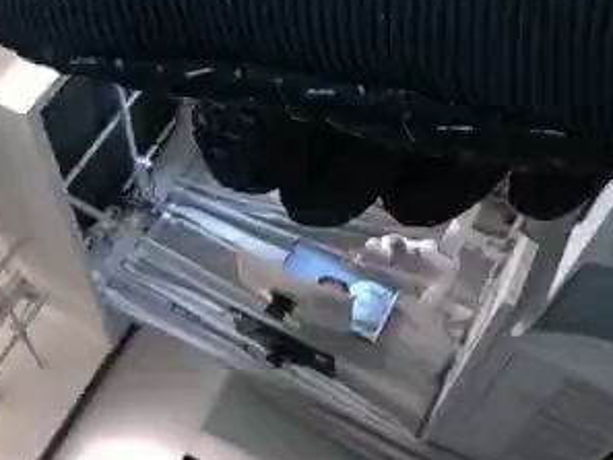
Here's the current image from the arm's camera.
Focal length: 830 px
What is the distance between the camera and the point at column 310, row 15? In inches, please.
That's 3.0 inches.
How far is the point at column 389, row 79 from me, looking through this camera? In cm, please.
It's 7.5 centimetres away.
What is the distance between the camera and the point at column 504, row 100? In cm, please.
The depth is 7.2 centimetres.
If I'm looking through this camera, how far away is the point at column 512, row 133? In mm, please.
Somewhere near 73 millimetres.
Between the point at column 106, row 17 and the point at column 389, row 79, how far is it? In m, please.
0.030 metres
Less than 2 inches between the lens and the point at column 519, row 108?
no
